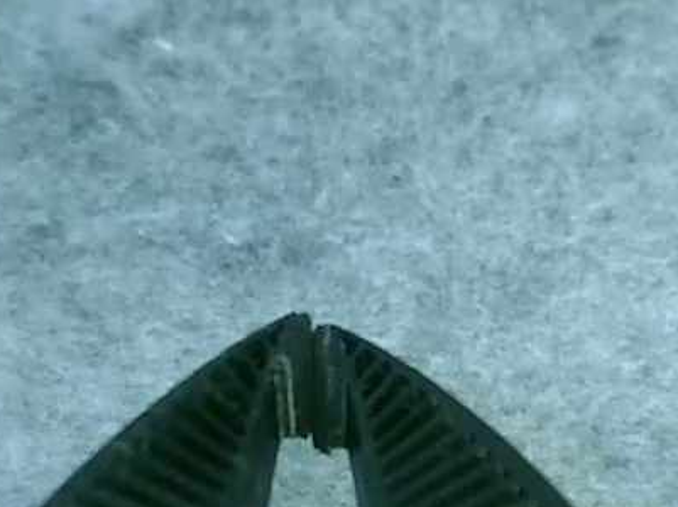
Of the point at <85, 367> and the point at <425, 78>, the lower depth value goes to the point at <425, 78>.
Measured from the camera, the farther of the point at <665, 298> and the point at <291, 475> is the point at <291, 475>.
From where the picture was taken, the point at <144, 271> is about 130 millimeters away.
